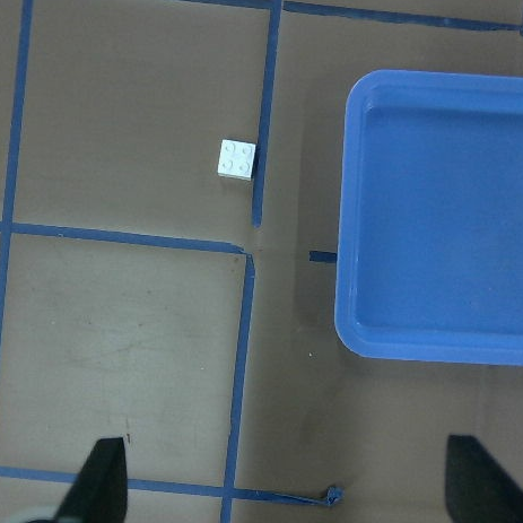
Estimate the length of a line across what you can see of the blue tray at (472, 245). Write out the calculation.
Physical size ≈ 26.3 cm
Opposite edges: (469, 362), (484, 75)
Size in the image = √((484 - 469)² + (362 - 75)²) = 287 px
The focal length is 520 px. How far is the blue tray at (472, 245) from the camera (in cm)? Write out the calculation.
Depth = focal length · physical size / size in the image = 520 · 26.3 / 287 = 47.7 cm
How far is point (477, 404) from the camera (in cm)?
51.4
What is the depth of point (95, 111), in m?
0.513
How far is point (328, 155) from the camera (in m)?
0.513
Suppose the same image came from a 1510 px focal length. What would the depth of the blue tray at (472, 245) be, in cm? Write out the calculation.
Depth = focal length · physical size / size in the image = 1510 · 26.3 / 287 = 138.4 cm
